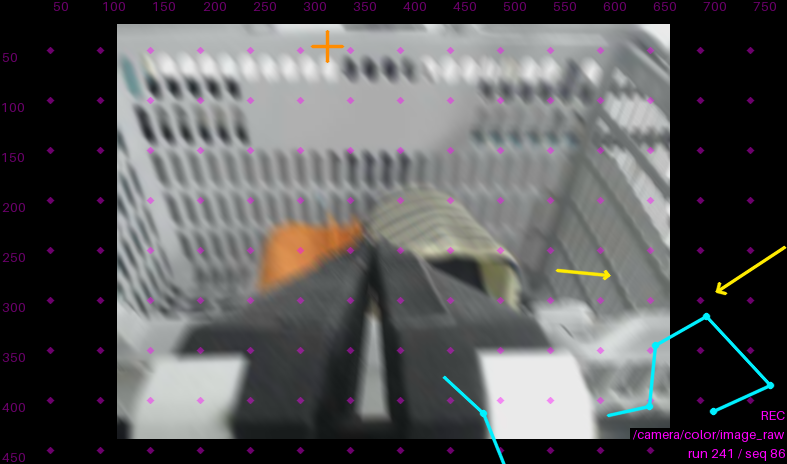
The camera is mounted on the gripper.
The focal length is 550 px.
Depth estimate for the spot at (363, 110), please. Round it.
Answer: 0.42 meters.
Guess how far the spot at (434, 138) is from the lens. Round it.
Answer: 0.43 meters.
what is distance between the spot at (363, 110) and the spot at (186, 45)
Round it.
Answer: 0.13 meters.
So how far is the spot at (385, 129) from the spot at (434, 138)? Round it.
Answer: 0.04 meters.
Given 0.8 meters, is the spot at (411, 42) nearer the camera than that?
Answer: Yes.
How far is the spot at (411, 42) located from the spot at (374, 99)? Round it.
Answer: 0.05 meters.
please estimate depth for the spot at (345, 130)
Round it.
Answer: 0.43 meters.
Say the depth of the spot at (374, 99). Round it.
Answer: 0.41 meters.
